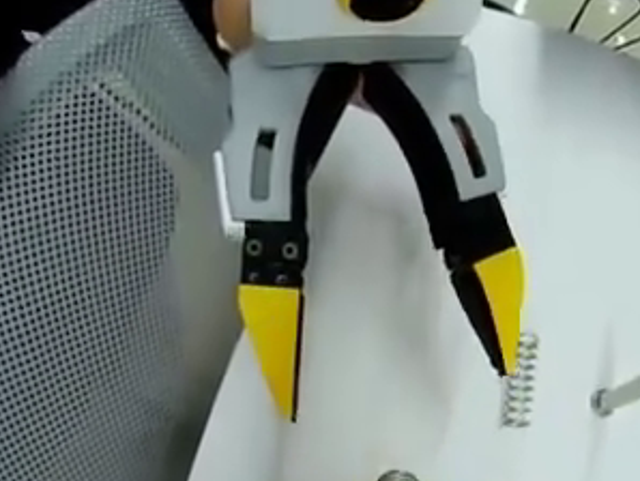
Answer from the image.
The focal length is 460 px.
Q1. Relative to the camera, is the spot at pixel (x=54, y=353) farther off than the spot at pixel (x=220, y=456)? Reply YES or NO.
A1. NO.

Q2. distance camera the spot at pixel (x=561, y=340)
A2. Approximately 9.2 inches.

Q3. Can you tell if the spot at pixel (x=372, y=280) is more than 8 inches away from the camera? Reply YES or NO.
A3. YES.

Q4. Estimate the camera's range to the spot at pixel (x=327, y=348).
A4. Close to 9.6 inches.

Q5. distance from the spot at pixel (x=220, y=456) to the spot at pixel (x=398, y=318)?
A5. The distance is about 4.9 inches.

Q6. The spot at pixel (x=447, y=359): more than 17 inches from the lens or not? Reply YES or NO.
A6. NO.

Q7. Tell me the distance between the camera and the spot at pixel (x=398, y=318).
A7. I'd estimate 9.8 inches.

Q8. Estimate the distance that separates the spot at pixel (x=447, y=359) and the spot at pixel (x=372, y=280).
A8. Close to 2.5 inches.

